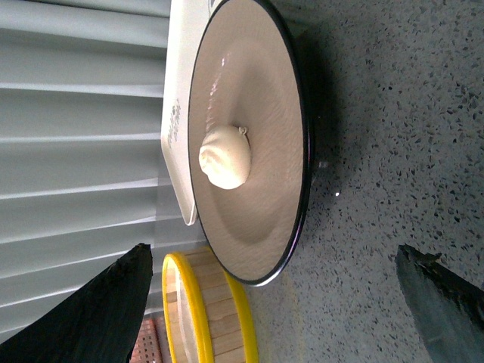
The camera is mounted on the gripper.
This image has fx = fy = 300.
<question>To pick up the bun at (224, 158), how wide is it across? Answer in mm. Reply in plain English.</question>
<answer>To fit around the bun at (224, 158), the fingers should spread 46 mm.</answer>
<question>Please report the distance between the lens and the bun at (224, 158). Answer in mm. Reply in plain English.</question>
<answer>The depth of the bun at (224, 158) is 253 mm.</answer>
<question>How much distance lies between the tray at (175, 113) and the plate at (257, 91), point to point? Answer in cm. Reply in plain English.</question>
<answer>Going straight from the tray at (175, 113) to the plate at (257, 91) covers 37.6 cm.</answer>
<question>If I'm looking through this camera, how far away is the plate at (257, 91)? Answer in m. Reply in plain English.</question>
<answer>From where the picture was taken, the plate at (257, 91) is about 0.245 m away.</answer>
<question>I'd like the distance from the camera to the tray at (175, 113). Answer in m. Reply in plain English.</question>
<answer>From the lens, the tray at (175, 113) is about 0.587 m away.</answer>
